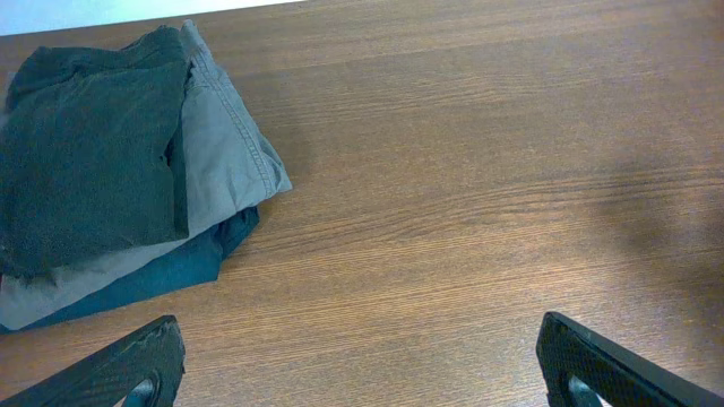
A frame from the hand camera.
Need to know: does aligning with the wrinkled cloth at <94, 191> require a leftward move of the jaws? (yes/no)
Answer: yes
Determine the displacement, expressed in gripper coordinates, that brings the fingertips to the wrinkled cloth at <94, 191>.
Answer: left by 212 mm, down by 45 mm, forward by 191 mm
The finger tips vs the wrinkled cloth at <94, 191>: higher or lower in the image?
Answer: lower
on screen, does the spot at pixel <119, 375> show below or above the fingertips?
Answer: below
